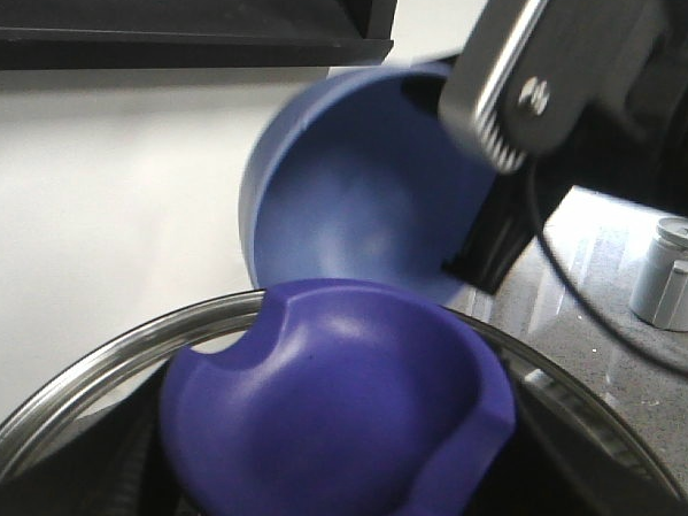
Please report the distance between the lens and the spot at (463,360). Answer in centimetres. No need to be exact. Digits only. 9
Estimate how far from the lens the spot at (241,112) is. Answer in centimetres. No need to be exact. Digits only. 50
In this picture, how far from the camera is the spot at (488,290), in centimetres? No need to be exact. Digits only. 24
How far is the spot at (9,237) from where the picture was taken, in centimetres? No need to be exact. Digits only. 40
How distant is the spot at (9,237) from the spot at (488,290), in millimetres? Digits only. 339
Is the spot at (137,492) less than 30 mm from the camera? No
